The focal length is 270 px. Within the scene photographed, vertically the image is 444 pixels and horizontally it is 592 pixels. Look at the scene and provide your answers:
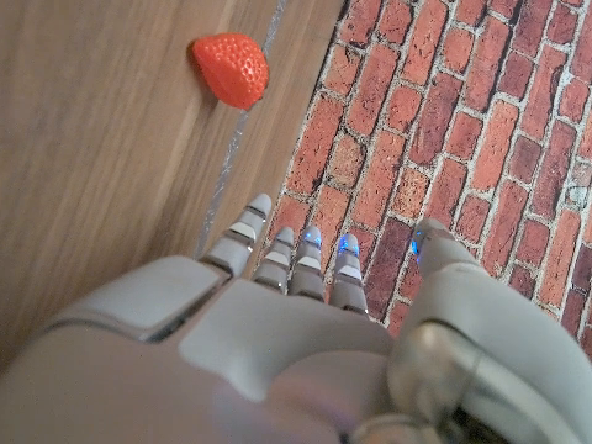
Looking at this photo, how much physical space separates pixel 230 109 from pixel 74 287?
0.531 ft

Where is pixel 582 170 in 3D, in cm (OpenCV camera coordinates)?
(60.3, -10.1, 49.9)

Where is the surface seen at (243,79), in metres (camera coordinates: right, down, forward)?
(-0.032, -0.085, 0.188)

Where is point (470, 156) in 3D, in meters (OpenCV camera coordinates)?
(0.354, -0.124, 0.515)

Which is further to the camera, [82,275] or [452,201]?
[452,201]

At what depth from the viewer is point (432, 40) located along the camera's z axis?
21.13 inches

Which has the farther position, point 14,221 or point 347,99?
point 347,99

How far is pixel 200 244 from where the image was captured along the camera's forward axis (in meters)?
0.28

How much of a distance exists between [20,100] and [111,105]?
3.6 centimetres

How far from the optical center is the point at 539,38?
521 millimetres

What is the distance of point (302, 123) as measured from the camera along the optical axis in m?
0.54

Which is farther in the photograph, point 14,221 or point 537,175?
point 537,175

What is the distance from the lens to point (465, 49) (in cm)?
53.0

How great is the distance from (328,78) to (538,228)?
51.2cm

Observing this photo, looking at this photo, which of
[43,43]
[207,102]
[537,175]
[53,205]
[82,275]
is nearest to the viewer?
[43,43]

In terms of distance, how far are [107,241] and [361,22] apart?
592 millimetres

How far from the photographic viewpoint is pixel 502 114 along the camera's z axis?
1.690 ft

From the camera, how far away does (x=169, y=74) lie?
0.17m

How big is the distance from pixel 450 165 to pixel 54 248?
1.882 feet

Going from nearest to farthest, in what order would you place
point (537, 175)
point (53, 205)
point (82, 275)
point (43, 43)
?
point (43, 43) < point (53, 205) < point (82, 275) < point (537, 175)

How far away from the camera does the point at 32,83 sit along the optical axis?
109 millimetres

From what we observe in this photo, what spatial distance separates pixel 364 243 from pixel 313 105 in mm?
269

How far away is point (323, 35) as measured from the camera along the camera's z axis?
487 millimetres
